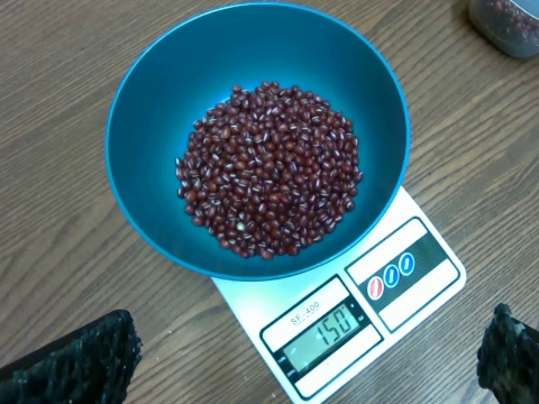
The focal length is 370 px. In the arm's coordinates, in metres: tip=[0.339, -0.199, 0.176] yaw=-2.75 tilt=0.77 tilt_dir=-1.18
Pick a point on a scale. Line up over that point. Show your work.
Scale: at (322, 318)
Going straight down, the gripper lands at: (312, 325)
Error right in the picture ≈ 0.008 m
Error up in the picture ≈ 0.005 m
Picture right, in the arm's axes = (cos(yaw), sin(yaw)) = (cos(-2.75), sin(-2.75)) = (-0.924, -0.382)
Picture up, in the arm's axes = (-sin(yaw), cos(yaw)) = (0.382, -0.924)
Move = error right × picture right + error up × picture up = 0.008 × (-0.924, -0.382) + 0.005 × (0.382, -0.924) = (-0.005, -0.008) m
Target = tip + move = (0.339, -0.199) + (-0.005, -0.008) = (0.334, -0.207) m
Distance to move = √((-0.005)² + (-0.008)²) = 0.009 m
Lined up before the move (within 0.02 m)? 0.009 < 0.02, so yes
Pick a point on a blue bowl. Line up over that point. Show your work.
Blue bowl: at (248, 44)
Going straight down, the gripper lands at: (312, 325)
Error right in the picture ≈ -0.044 m
Error up in the picture ≈ 0.181 m
Picture right, in the arm's axes = (cos(yaw), sin(yaw)) = (cos(-2.75), sin(-2.75)) = (-0.924, -0.382)
Picture up, in the arm's axes = (-sin(yaw), cos(yaw)) = (0.382, -0.924)
Move = error right × picture right + error up × picture up = -0.044 × (-0.924, -0.382) + 0.181 × (0.382, -0.924) = (0.110, -0.150) m
Target = tip + move = (0.339, -0.199) + (0.110, -0.150) = (0.449, -0.349) m
Distance to move = √(0.110² + (-0.150)²) = 0.186 m
Lined up before the move (within 0.02 m)? 0.186 ≥ 0.02, so no
